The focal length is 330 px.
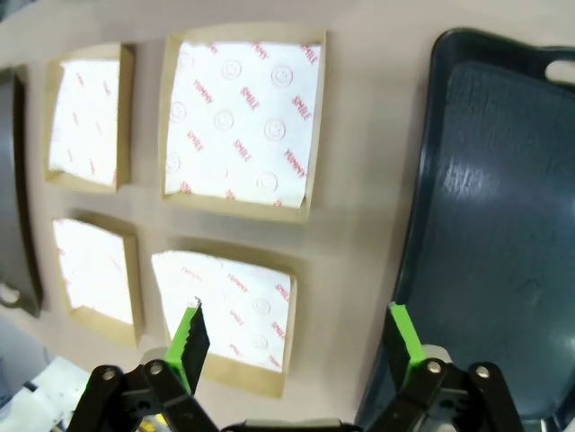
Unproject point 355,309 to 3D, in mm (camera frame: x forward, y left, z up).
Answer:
(282, -60, -77)

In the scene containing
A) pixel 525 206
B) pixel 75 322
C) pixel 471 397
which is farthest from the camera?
pixel 75 322

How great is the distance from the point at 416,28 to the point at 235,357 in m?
0.36

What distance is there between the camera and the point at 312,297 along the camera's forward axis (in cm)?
29.0

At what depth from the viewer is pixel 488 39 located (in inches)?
6.82

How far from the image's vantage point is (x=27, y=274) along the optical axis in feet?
1.22

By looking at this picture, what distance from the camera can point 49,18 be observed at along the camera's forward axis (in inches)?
10.99

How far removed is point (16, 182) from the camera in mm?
334

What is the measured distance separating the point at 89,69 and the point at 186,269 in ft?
0.80

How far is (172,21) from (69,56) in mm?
135

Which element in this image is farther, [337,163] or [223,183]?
[223,183]

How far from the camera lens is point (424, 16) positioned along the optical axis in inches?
7.91

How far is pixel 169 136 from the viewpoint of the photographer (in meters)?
0.27

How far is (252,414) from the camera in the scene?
1.180 feet

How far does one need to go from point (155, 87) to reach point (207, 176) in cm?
10.2

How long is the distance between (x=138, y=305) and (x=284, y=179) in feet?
0.74

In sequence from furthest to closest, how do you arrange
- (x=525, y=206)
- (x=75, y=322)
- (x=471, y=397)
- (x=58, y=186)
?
(x=75, y=322), (x=58, y=186), (x=525, y=206), (x=471, y=397)

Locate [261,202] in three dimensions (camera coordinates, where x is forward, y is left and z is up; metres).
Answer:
(0.276, 0.023, 0.018)

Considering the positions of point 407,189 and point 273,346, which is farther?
point 273,346

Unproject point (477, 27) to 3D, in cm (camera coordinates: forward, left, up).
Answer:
(19.2, -14.9, 15.4)

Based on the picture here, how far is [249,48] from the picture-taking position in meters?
0.24

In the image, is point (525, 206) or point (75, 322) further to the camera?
point (75, 322)

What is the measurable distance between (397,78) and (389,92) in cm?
1.3
